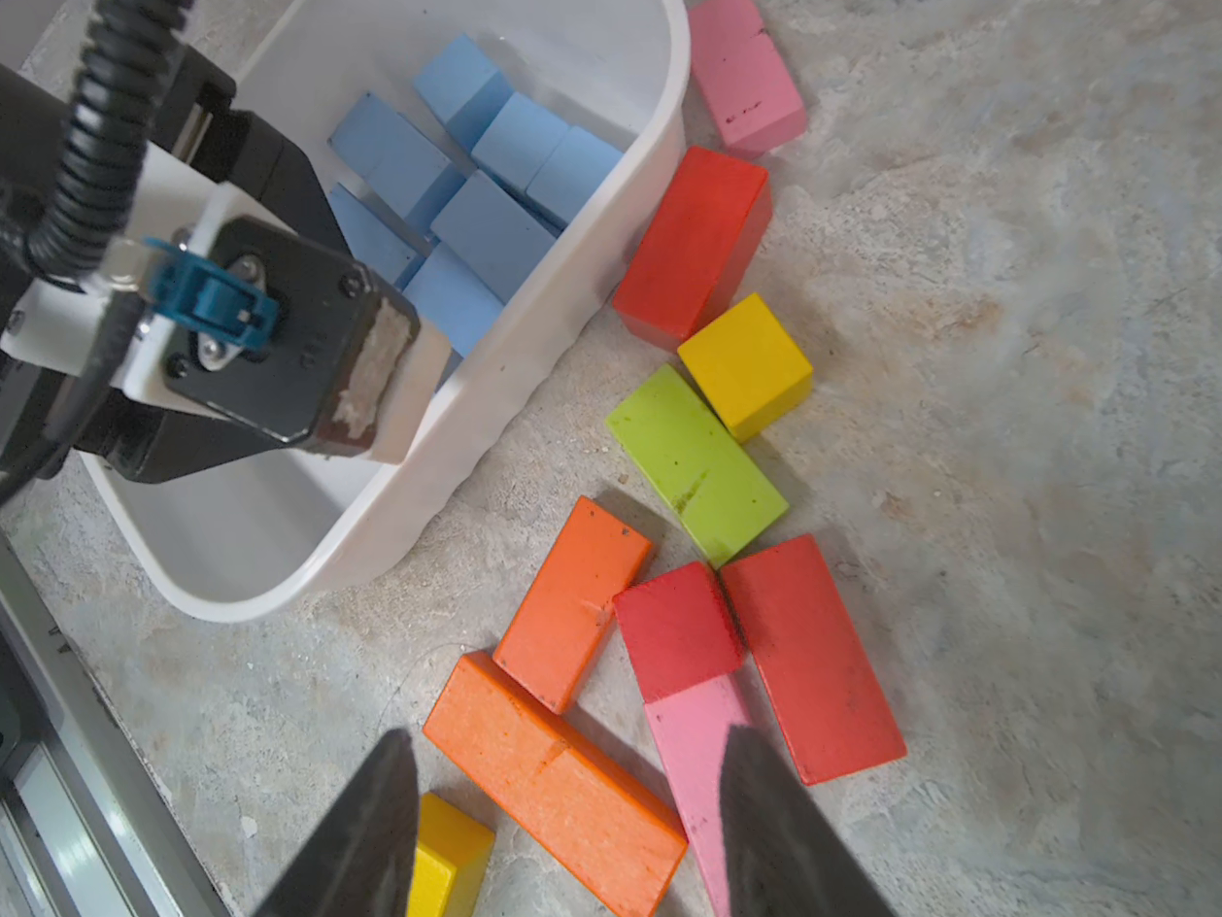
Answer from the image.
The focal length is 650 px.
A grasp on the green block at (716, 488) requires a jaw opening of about 3.0 cm.
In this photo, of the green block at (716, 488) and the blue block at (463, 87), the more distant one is the blue block.
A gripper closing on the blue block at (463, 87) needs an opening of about 3.1 cm.
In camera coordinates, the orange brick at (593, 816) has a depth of 20.1 cm.
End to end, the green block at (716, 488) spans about 5.9 cm.
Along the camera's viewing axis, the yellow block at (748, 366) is 20.3 cm out.
